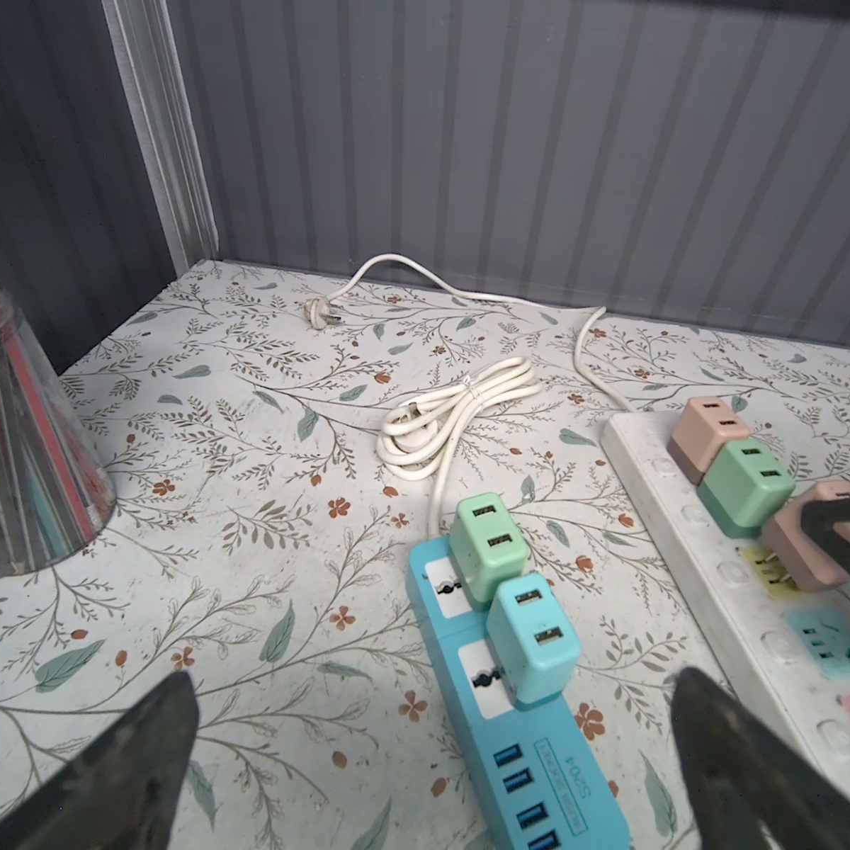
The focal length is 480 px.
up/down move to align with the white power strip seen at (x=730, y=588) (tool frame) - 4.7 in down
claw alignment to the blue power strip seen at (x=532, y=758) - 1.8 in to the right, 5.2 in down
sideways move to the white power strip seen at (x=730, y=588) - 7.0 in to the right
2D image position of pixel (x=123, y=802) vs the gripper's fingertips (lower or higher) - lower
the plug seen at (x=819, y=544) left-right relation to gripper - right
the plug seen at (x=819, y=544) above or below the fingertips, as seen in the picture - above
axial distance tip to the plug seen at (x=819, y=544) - 5.3 in
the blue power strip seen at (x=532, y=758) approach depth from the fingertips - 2.6 in
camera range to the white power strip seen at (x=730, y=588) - 11.1 in
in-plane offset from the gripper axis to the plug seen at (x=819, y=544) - 8.1 in to the right, 3.1 in down
